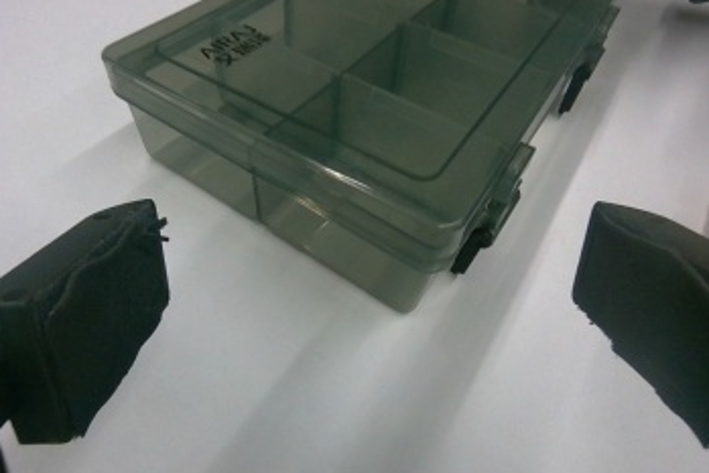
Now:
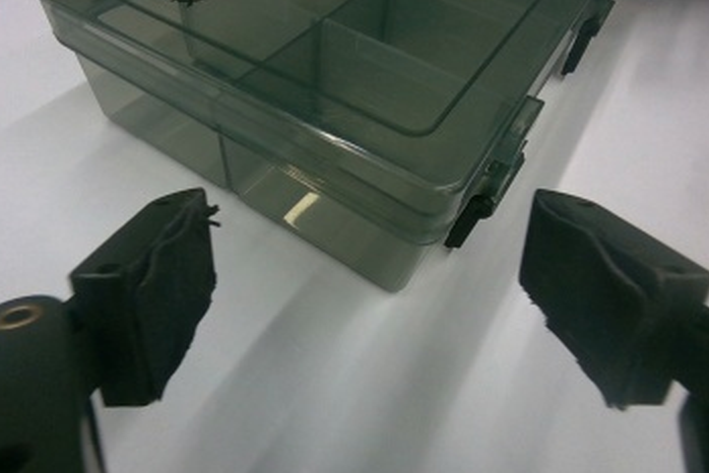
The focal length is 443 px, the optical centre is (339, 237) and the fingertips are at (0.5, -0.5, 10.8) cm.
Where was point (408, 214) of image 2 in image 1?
[416, 247]
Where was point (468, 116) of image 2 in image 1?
[468, 162]
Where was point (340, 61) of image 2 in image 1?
[357, 112]
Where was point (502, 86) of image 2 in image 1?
[500, 133]
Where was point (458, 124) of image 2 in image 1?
[459, 169]
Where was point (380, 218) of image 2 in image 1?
[392, 249]
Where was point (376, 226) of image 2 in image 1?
[389, 255]
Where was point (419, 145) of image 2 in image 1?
[425, 188]
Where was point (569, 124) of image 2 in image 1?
[566, 159]
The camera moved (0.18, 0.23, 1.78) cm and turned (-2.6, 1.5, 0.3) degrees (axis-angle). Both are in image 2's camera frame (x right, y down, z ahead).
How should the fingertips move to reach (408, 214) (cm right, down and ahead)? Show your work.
Match in image 1: (416, 247)
Lens distortion: small
With the camera's turn undone = (416, 247) rotated by (2.6, -1.5, -0.3) degrees = (404, 227)
Parallax in y = 227 - 214 = 13 px
Pixels from centre = 227 - 237 = -10 px
Depth = (focal length × move down - pixels from centre × move ahead) / parallax = (443 × 0.23 - (-10) × 1.78) / 13 = (101.89 - (-17.8)) / 13 = 119.69 / 13 = 9.2 cm
Right of the camera = (x - centre x) × depth / focal length = (408 - 339) × 9.2 / 443 = 1.4 cm
Down from the camera = (y - centre y) × depth / focal length = (214 - 237) × 9.2 / 443 = -0.5 cm
From the fingertips = (right, down, depth) - fingertips = (1.4, -0.5, 9.2) - (0.5, -0.5, 10.8) = (0.9, 0.0, -1.6) cm
Between the fingers? yes
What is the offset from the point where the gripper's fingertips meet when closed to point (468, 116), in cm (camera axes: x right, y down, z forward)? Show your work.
Match in image 1: (468, 162)
Lens distortion: small
With the camera's turn undone = (468, 162) rotated by (2.6, -1.5, -0.3) degrees = (456, 141)
Parallax in y = 141 - 116 = 25 px
Pixels from centre = 141 - 237 = -96 px
Depth = (focal length × move down - pixels from centre × move ahead) / parallax = (443 × 0.23 - (-96) × 1.78) / 25 = (101.89 - (-170.88)) / 25 = 272.77 / 25 = 10.9 cm
Right of the camera = (x - centre x) × depth / focal length = (468 - 339) × 10.9 / 443 = 3.2 cm
Down from the camera = (y - centre y) × depth / focal length = (116 - 237) × 10.9 / 443 = -3.0 cm
From the fingertips = (right, down, depth) - fingertips = (3.2, -3.0, 10.9) - (0.5, -0.5, 10.8) = (2.7, -2.5, 0.1) cm
Between the fingers? no
